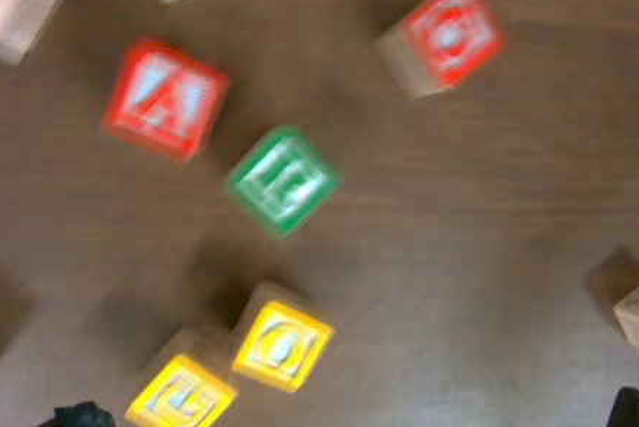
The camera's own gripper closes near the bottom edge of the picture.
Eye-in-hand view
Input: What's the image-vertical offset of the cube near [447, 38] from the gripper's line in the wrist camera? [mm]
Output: 68 up
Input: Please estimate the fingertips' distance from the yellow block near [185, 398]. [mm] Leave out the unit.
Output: 114
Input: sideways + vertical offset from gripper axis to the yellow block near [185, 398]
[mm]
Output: 63 left, 60 down
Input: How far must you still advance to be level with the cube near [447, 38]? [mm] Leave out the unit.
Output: 131
